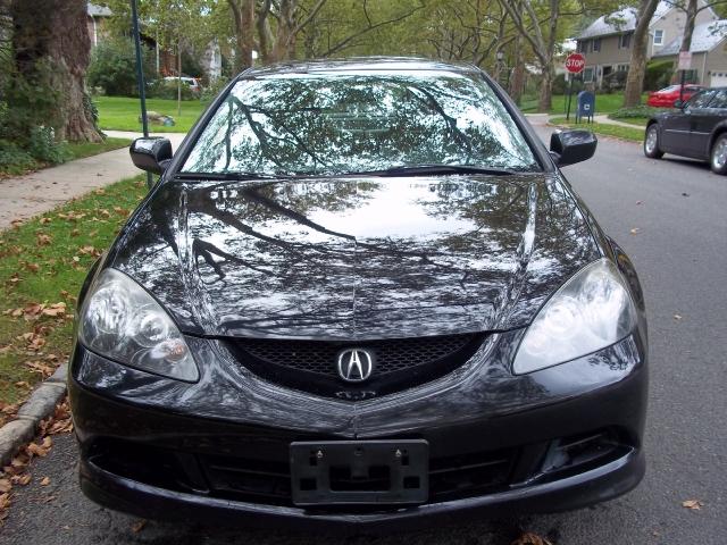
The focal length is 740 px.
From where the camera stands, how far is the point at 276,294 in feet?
7.26

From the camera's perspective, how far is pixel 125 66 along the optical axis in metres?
51.5

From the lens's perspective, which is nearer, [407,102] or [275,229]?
[275,229]

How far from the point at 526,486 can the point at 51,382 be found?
264 centimetres

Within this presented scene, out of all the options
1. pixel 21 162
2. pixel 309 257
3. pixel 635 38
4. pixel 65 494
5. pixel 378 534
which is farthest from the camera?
pixel 635 38

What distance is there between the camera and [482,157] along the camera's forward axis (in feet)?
11.0

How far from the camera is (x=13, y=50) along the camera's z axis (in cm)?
1119

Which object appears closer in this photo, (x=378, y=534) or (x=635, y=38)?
(x=378, y=534)

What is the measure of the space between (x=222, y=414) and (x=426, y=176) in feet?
5.12

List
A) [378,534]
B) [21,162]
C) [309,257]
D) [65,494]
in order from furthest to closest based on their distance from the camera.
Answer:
1. [21,162]
2. [65,494]
3. [309,257]
4. [378,534]

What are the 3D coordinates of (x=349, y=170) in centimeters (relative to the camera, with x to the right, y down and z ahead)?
(-6, -45, 322)

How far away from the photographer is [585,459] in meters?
2.14

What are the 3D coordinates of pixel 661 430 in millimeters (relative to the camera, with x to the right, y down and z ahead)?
(1310, 696, 3234)

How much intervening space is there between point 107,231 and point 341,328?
5.36 meters

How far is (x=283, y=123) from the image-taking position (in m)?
3.57

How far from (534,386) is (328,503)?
65cm

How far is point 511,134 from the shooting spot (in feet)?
11.6

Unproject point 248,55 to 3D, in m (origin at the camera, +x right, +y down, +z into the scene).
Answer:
(-3.50, -6.60, 22.33)

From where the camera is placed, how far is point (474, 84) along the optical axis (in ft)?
12.8

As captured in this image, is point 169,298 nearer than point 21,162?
Yes

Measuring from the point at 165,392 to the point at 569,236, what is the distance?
4.71ft

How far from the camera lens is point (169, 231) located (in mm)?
2652

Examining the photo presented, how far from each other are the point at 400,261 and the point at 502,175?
103cm
